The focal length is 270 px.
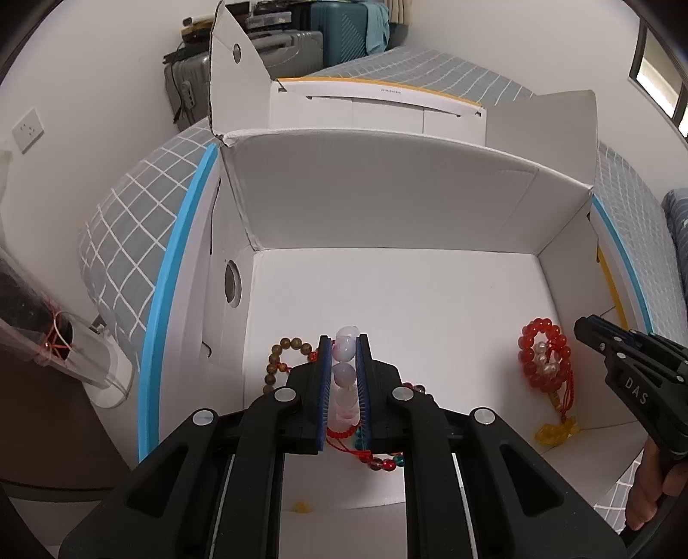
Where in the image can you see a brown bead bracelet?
(274, 357)

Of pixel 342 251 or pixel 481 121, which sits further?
pixel 481 121

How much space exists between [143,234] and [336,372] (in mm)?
276

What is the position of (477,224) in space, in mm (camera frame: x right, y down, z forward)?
(123, -53, 214)

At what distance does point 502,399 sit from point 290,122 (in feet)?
1.34

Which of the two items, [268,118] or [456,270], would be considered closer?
[456,270]

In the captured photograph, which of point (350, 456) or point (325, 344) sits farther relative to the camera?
point (350, 456)

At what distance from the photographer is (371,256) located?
23.7 centimetres

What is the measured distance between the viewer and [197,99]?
1.490 ft

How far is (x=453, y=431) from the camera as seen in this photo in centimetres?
6.4

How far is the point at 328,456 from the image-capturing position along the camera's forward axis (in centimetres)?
15.7

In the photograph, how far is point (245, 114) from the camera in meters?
0.18

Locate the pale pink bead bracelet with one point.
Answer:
[345, 370]

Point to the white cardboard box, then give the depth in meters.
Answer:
(387, 207), 0.196 meters

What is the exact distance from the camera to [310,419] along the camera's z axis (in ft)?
0.23

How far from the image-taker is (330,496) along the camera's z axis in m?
0.14

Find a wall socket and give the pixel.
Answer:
(28, 129)

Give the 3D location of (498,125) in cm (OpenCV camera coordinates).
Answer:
(24.2, -24.3, 30.4)

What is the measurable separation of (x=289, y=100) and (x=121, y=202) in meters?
0.28

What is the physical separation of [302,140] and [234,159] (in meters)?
0.04

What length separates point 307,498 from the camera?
0.14m
